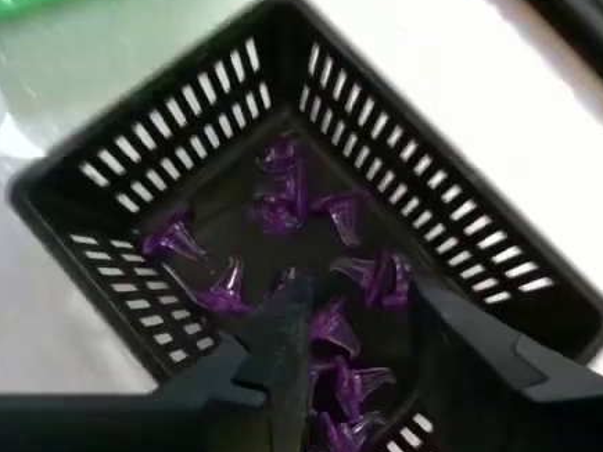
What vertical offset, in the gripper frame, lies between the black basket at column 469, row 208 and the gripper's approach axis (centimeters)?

0.7 up

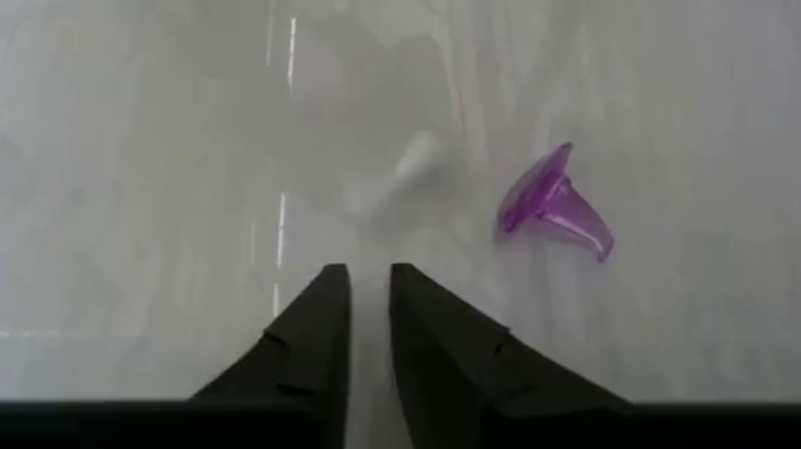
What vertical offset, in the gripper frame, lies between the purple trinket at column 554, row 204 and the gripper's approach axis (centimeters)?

1.6 up

